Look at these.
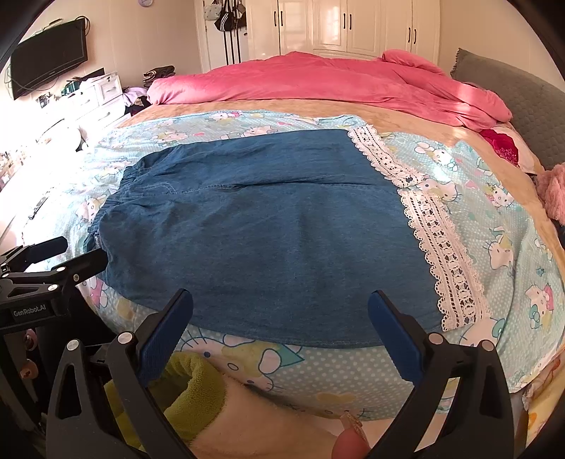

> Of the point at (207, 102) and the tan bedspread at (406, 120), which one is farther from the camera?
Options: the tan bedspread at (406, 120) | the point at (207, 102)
the point at (207, 102)
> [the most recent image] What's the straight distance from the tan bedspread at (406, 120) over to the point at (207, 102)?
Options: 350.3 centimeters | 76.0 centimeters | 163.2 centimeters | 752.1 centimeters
76.0 centimeters
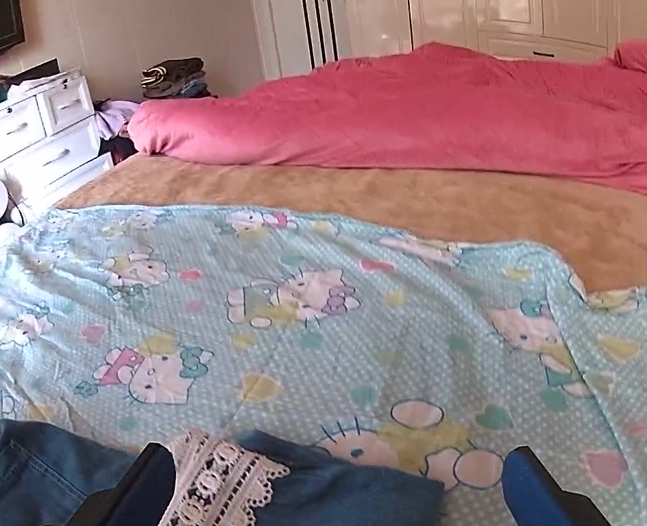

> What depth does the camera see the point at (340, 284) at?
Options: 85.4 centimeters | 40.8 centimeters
40.8 centimeters
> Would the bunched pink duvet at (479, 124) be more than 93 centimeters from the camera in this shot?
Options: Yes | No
No
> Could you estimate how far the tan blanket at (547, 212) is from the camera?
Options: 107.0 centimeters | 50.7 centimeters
50.7 centimeters
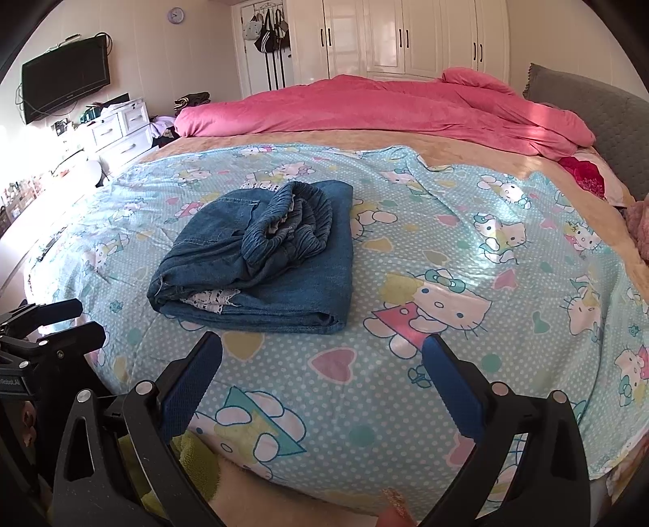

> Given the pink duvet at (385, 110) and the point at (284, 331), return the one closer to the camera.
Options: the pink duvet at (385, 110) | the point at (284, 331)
the point at (284, 331)
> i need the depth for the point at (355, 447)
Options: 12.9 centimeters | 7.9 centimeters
12.9 centimeters
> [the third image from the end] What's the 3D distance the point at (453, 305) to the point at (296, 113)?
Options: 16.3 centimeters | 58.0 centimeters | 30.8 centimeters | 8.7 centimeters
58.0 centimeters
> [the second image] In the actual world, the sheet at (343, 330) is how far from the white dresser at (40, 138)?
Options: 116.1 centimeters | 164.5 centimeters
164.5 centimeters
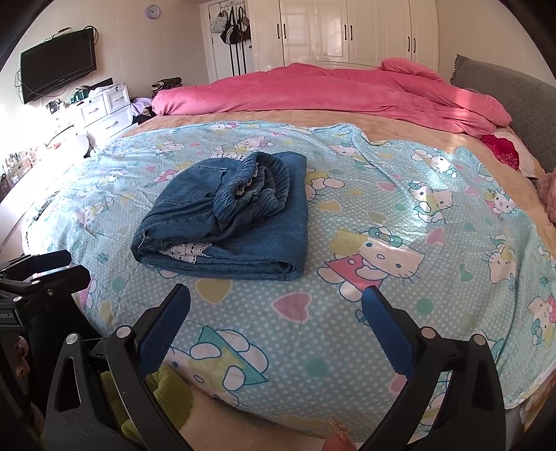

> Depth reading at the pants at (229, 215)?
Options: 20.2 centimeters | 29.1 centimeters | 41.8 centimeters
20.2 centimeters
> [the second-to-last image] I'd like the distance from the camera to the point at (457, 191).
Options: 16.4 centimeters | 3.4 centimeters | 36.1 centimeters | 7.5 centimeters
36.1 centimeters
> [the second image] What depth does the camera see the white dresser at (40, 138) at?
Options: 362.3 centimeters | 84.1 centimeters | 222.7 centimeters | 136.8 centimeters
136.8 centimeters
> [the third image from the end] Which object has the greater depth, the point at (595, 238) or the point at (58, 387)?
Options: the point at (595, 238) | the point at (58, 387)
the point at (595, 238)
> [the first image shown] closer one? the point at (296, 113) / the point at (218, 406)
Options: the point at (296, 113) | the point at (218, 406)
the point at (218, 406)
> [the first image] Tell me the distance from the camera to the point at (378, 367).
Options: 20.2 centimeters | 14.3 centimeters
14.3 centimeters
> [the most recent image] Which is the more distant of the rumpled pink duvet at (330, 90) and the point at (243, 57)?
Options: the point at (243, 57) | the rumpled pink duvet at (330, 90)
the point at (243, 57)
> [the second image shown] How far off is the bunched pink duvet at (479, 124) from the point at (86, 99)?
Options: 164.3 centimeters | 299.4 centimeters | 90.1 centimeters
164.3 centimeters
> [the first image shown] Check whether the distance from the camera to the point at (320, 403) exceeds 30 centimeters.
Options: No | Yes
No
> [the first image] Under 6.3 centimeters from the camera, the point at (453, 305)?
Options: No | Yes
No
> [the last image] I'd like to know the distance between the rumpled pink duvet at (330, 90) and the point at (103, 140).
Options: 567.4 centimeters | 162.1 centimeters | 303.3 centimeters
162.1 centimeters
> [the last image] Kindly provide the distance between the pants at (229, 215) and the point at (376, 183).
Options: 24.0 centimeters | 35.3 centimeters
24.0 centimeters
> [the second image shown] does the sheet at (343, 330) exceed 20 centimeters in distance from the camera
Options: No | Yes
Yes
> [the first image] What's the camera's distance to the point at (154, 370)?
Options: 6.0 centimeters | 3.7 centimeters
6.0 centimeters
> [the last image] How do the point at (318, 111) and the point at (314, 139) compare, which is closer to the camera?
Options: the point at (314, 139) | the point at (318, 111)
the point at (314, 139)
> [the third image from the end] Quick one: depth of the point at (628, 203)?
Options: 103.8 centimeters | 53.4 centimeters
53.4 centimeters
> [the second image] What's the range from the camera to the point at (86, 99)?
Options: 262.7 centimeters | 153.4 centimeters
153.4 centimeters
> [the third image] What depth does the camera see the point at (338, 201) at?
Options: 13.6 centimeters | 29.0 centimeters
29.0 centimeters
